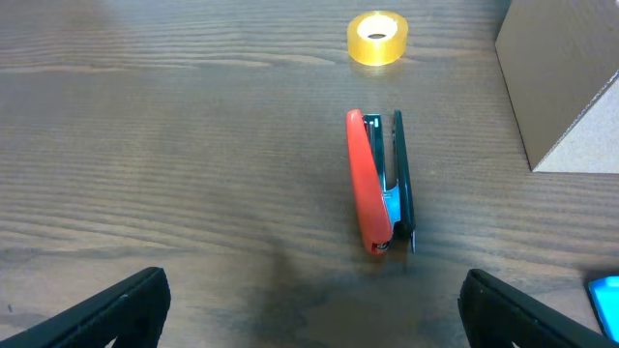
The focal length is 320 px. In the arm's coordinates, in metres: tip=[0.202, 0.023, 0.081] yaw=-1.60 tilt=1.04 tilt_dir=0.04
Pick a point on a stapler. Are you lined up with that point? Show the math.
Stapler: at (385, 214)
Going straight down, the gripper lands at: (329, 326)
Gap right in the picture ≈ 0.034 m
Gap up in the picture ≈ 0.055 m
Picture right, in the arm's axes = (cos(yaw), sin(yaw)) = (cos(-1.60), sin(-1.60)) = (-0.029, -1.000)
Picture up, in the arm's axes = (-sin(yaw), cos(yaw)) = (1.000, -0.029)
Move = gap right * picture right + gap up * picture up = 0.034 * (-0.029, -1.000) + 0.055 * (1.000, -0.029) = (0.054, -0.036) m
New position = tip + move = (0.202, 0.023) + (0.054, -0.036) = (0.256, -0.013) m
Length of the move = sqrt(0.054^2 + (-0.036)^2) = 0.065 m
Lined up (within 0.02 m)? 0.065 >= 0.02, so no
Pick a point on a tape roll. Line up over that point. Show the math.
Tape roll: at (379, 27)
Going straight down, the gripper lands at: (329, 326)
Gap right in the picture ≈ 0.052 m
Gap up in the picture ≈ 0.237 m
Picture right, in the arm's axes = (cos(yaw), sin(yaw)) = (cos(-1.60), sin(-1.60)) = (-0.029, -1.000)
Picture up, in the arm's axes = (-sin(yaw), cos(yaw)) = (1.000, -0.029)
Move = gap right * picture right + gap up * picture up = 0.052 * (-0.029, -1.000) + 0.237 * (1.000, -0.029) = (0.235, -0.059) m
New position = tip + move = (0.202, 0.023) + (0.235, -0.059) = (0.437, -0.036) m
Length of the move = sqrt(0.235^2 + (-0.059)^2) = 0.242 m
Lined up already (within 0.02 m)? 0.242 >= 0.02, so no
